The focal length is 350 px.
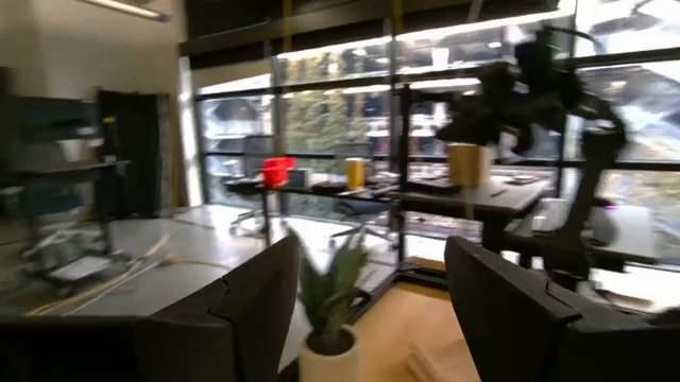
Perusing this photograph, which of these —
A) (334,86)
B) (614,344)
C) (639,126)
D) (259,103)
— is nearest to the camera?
(614,344)

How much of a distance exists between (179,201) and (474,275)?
491.9 centimetres

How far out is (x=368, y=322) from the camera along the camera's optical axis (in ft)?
2.370

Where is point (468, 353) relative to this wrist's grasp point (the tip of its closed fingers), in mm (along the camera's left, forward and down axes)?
(-207, 485, 258)

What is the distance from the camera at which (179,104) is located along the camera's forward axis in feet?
14.065

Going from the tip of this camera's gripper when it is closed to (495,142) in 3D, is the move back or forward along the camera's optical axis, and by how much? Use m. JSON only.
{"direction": "forward", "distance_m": 0.393}

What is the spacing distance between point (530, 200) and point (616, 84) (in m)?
2.141

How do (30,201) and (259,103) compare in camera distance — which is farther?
(259,103)

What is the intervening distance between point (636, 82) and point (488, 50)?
3.503 ft

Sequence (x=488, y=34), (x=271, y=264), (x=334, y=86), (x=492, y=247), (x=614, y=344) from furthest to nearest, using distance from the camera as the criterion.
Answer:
(x=334, y=86) > (x=488, y=34) > (x=492, y=247) > (x=271, y=264) > (x=614, y=344)

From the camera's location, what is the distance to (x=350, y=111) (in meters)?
3.640

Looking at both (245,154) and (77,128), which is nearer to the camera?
(77,128)

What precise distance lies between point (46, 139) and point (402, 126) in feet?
8.676

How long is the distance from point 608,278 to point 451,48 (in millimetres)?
2655

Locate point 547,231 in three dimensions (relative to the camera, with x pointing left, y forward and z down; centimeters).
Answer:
(-60.0, 100.3, 11.0)

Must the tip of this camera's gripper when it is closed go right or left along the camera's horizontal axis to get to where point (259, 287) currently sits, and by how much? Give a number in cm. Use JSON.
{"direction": "left", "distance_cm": 2.8}

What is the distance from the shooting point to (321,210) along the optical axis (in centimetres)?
386.9

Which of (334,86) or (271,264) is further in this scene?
(334,86)

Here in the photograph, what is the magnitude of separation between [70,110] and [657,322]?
10.754ft

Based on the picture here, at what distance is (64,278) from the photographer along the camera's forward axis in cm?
258.9

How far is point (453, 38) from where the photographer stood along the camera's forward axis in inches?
117.73

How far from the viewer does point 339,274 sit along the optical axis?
20.21 inches

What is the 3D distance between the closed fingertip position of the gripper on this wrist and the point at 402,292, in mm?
775

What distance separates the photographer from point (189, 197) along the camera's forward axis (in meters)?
4.564

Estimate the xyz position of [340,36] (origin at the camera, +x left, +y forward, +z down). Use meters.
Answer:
(0.028, 3.521, -1.623)

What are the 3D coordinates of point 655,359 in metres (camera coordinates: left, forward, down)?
(-0.038, 0.042, 0.020)

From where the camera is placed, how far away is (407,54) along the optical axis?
3212mm
